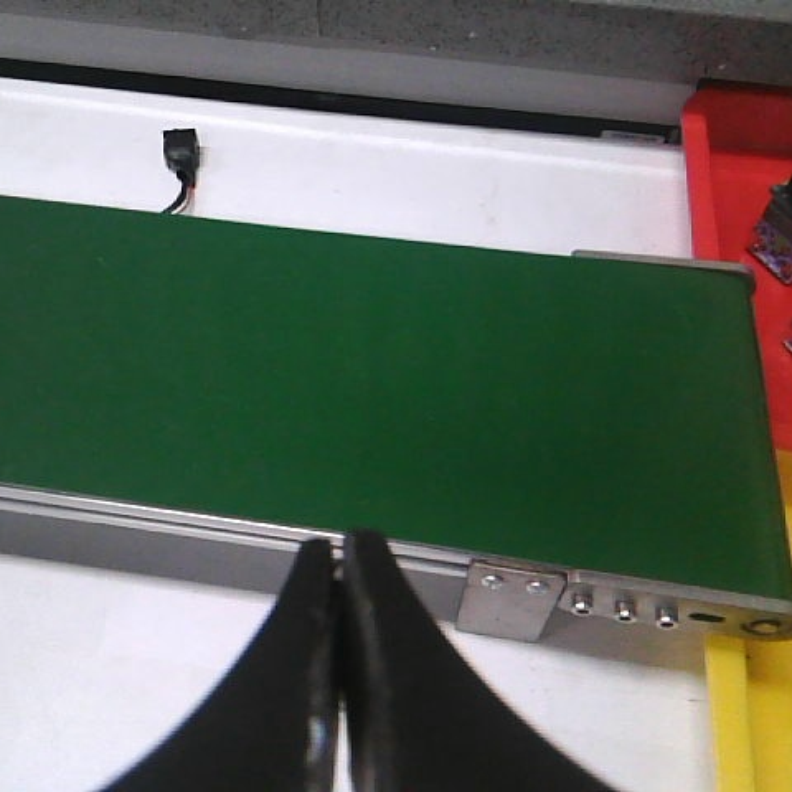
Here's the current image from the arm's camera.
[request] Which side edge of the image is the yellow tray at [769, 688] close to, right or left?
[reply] Right.
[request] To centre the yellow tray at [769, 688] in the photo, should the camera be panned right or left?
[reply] Right.
